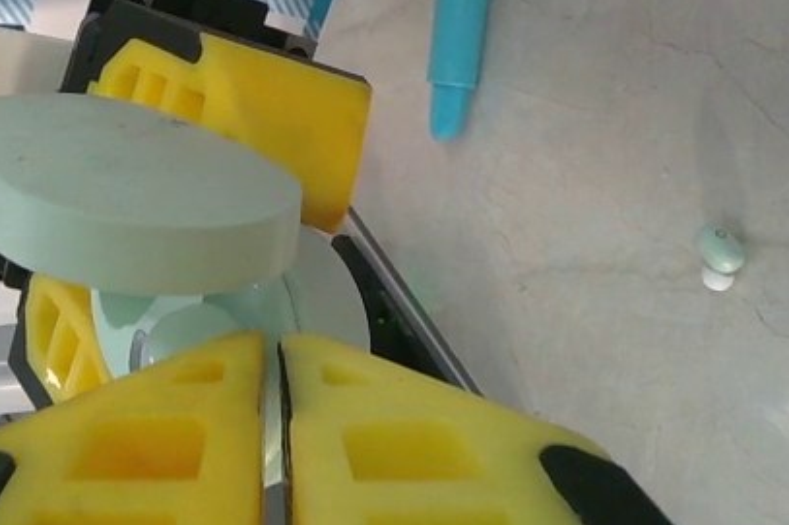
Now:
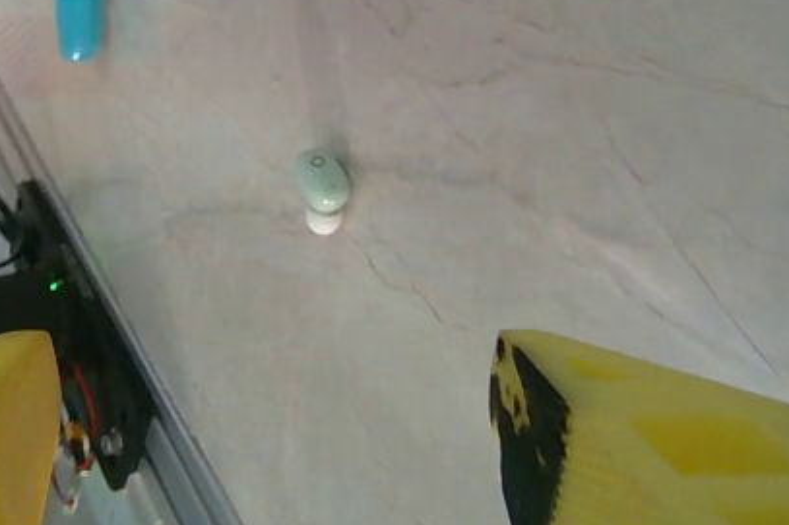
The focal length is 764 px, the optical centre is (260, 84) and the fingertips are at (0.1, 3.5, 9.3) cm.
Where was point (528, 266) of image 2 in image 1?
out of view
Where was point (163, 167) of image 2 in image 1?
[520, 232]
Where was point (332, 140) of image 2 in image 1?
[725, 222]
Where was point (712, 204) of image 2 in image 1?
out of view
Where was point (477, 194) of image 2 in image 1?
out of view
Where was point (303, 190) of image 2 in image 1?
[705, 253]
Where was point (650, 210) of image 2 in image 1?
out of view
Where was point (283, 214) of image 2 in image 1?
[663, 275]
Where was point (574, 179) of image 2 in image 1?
out of view
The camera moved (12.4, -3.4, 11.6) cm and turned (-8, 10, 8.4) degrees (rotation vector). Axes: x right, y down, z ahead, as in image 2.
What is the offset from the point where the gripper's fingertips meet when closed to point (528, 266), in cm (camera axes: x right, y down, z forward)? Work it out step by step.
Match in image 1: out of view, so can't triangulate
Depth ≈ 19.3 cm
Right of the camera = (x − centre x) × depth ÷ focal length = (528 − 260) × 19.3 ÷ 764 = 6.8 cm
Down from the camera = (y − centre y) × depth ÷ focal length = (266 − 84) × 19.3 ÷ 764 = 4.6 cm
Offset = (right, down, depth) − fingertips = (6.8, 4.6, 19.3) − (0.1, 3.5, 9.3) = (6.7, 1.1, 10.0) cm
Between the fingers? no
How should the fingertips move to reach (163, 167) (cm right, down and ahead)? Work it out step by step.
Match in image 1: (520, 232)
Lens distortion: small
Corrected for the turn = (520, 232) rotated by (8, -10, -8.4) degrees = (386, 92)
Parallax in x = 386 − 163 = 223 px
Pixels from centre = 386 − 260 = 126 px
Depth = (focal length × move right − pixels from centre × move ahead) ÷ parallax = (764 × 12.4 − 126 × 11.6) ÷ 223 = (9473.6 − 1461.6) ÷ 223 = 8012 ÷ 223 = 35.9 cm
Right of the camera = (x − centre x) × depth ÷ focal length = (163 − 260) × 35.9 ÷ 764 = -4.6 cm
Down from the camera = (y − centre y) × depth ÷ focal length = (167 − 84) × 35.9 ÷ 764 = 3.9 cm
Offset = (right, down, depth) − fingertips = (-4.6, 3.9, 35.9) − (0.1, 3.5, 9.3) = (-4.7, 0.4, 26.6) cm
Between the fingers? no
